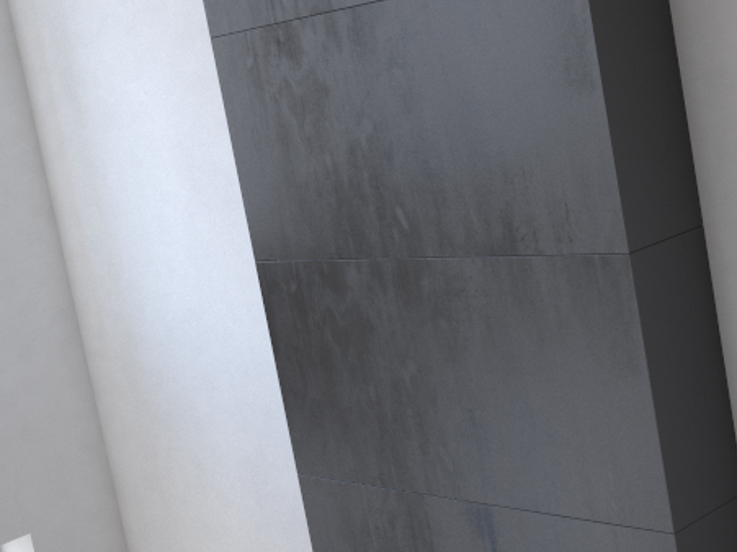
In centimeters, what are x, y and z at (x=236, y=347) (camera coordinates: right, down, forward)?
(-50, 27, 547)

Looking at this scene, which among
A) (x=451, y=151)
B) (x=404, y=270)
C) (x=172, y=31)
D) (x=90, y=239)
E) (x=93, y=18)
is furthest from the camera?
(x=90, y=239)

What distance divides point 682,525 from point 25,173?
11.3 feet

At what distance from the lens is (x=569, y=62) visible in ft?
11.8

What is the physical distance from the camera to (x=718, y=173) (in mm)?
3760

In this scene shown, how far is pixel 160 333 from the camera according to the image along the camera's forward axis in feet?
19.1

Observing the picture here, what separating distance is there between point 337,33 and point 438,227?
642 mm

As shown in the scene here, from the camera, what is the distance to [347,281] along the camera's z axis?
442cm

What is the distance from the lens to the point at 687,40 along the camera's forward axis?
3728 mm

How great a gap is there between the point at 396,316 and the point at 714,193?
1012 mm

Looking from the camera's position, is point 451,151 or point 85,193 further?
point 85,193

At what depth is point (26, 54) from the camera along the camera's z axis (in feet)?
19.8

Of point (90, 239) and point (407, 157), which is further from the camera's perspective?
point (90, 239)

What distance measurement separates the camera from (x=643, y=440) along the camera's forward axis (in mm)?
3737

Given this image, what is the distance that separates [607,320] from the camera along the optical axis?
3.72 meters

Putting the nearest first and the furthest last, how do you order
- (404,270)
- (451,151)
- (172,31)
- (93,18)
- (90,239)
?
1. (451,151)
2. (404,270)
3. (172,31)
4. (93,18)
5. (90,239)

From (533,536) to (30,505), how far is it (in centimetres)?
277

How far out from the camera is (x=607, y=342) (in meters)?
3.74

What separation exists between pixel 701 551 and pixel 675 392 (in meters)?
0.43

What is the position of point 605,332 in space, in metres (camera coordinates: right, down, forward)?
(0.60, 0.14, 3.74)

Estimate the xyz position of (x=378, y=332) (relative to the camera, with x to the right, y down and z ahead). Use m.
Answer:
(0.03, 0.17, 4.37)

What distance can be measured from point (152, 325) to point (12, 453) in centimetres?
86

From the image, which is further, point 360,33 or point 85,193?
point 85,193
